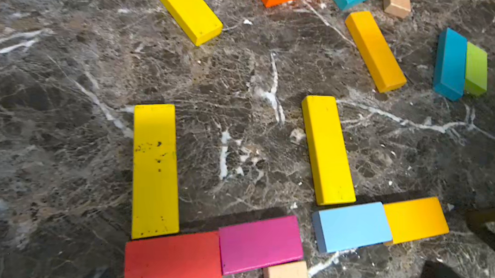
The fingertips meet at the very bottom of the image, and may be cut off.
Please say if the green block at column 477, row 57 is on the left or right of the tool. Right!
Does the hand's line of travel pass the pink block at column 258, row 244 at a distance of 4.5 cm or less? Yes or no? no
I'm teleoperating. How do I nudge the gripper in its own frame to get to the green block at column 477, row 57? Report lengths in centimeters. You'd move 26.5 cm to the right, 4.2 cm down and 30.5 cm forward.
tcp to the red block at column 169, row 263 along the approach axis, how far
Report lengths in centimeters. About 7.1 cm along the axis.
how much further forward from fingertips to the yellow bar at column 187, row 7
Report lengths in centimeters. The yellow bar at column 187, row 7: 23.4 cm.
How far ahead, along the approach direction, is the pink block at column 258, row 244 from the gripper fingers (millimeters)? 91 mm ahead.
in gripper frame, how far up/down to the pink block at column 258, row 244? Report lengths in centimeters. The TCP, moving up or down in gripper coordinates to center on the pink block at column 258, row 244, needs to go 9.6 cm down.
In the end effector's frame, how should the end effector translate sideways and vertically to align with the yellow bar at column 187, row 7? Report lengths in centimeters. The alignment correction needed for the yellow bar at column 187, row 7 in the gripper's own frame is 7.2 cm to the left and 2.9 cm up.
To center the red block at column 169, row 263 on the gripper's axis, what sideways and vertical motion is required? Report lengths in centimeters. The alignment correction needed for the red block at column 169, row 263 in the gripper's frame is 6.1 cm to the left and 8.9 cm down.
